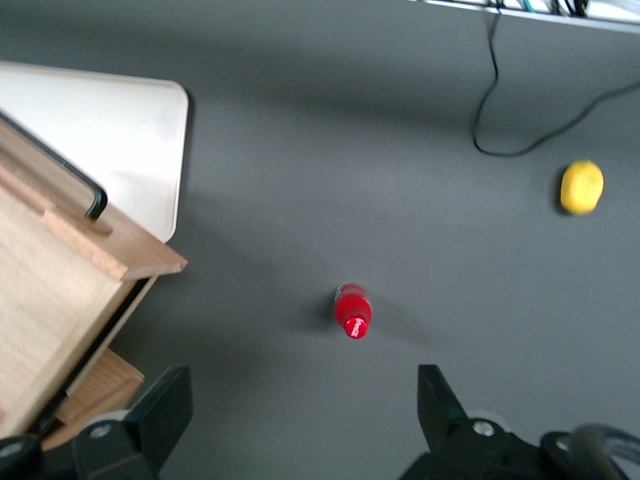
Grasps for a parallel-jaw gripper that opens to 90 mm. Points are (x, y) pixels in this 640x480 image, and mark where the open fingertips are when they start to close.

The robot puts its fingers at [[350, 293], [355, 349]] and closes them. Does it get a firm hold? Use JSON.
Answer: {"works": true}

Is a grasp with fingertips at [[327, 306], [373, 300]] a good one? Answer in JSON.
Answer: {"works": false, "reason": "slips"}

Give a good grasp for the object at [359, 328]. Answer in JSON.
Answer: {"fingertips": [[331, 322], [376, 311]]}

